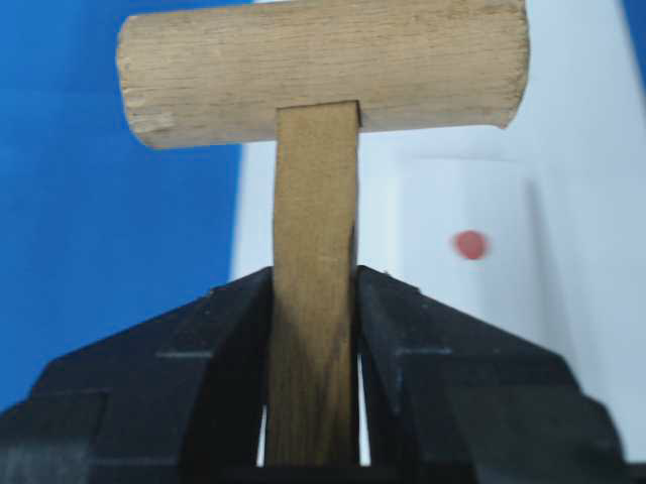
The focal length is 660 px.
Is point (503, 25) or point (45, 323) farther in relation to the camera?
point (45, 323)

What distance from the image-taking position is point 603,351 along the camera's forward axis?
0.31 meters

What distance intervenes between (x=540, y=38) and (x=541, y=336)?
0.19 m

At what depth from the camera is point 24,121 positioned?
36.3 centimetres

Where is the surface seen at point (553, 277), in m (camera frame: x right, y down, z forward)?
(0.115, 0.013, 0.321)

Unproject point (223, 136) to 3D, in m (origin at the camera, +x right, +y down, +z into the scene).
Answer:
(-0.023, -0.028, 0.161)

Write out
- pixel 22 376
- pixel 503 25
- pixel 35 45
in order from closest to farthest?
pixel 503 25, pixel 22 376, pixel 35 45

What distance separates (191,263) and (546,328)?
17.3 cm

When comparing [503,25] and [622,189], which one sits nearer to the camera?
[503,25]

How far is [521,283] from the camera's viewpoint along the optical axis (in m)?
0.30

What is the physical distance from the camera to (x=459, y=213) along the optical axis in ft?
1.04

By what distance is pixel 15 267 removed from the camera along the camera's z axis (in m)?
0.33

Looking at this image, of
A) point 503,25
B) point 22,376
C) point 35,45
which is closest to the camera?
point 503,25

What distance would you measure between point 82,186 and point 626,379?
287mm

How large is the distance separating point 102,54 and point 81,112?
0.137ft

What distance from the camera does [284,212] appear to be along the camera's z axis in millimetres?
146

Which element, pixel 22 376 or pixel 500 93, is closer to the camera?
pixel 500 93

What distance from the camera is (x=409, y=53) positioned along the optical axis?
150mm

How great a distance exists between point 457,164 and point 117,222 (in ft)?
0.58

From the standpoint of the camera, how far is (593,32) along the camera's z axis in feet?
1.28

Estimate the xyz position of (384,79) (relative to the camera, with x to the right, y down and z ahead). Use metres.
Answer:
(0.015, -0.040, 0.152)

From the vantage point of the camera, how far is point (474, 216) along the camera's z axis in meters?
0.32

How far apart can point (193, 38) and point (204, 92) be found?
0.01 meters
